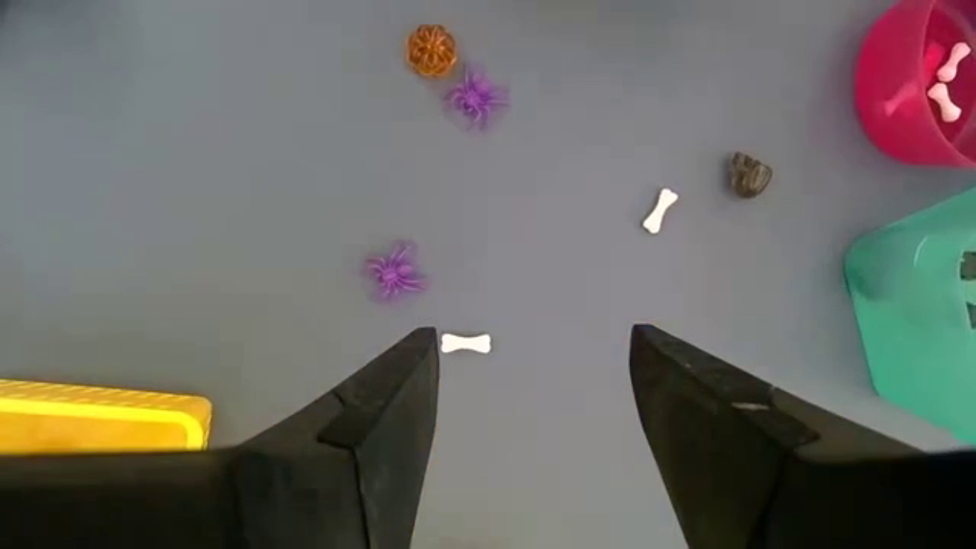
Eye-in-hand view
Input: Tell me the sideways offset of the small white plastic bone near 464,343 relative to the end effector.
(A) 0.9 in left (B) 0.9 in right
Output: (A)
Input: What is the forward (approach-axis) distance from the jaw tips to the small white plastic bone near 464,343?
(A) 3.5 in (B) 5.0 in (C) 7.1 in (D) 2.4 in
Output: (B)
